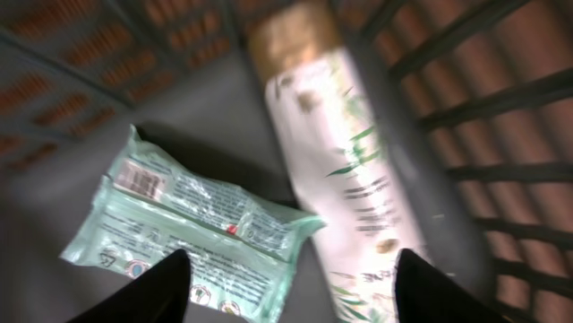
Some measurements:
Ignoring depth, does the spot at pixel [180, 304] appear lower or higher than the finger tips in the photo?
lower

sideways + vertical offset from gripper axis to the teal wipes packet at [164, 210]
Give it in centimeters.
6.8 left, then 2.2 down

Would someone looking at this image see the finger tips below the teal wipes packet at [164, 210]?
yes

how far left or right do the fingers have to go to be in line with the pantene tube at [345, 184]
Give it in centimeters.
3.0 right

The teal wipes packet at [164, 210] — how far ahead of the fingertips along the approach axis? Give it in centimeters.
6.2

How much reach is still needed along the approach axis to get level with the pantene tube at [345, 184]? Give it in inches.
2.3

